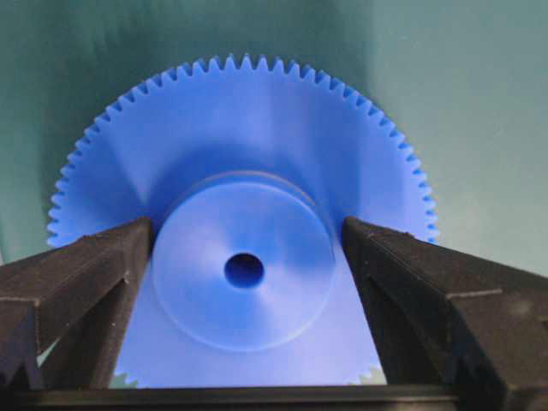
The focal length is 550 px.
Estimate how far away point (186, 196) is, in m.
0.165
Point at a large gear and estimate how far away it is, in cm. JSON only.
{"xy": [258, 145], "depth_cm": 16.7}
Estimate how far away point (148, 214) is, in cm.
17.2
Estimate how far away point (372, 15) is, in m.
0.167
